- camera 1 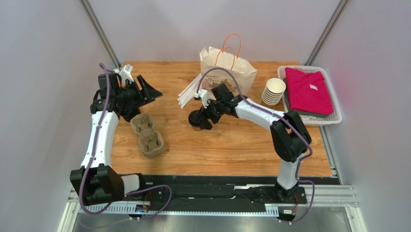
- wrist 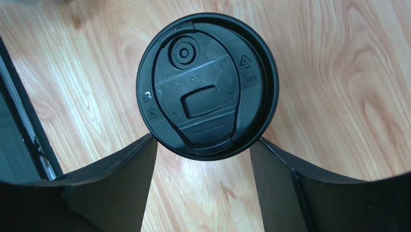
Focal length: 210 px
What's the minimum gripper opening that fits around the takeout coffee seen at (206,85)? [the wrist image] A grasp on the takeout coffee seen at (206,85) requires a jaw opening of about 0.081 m.
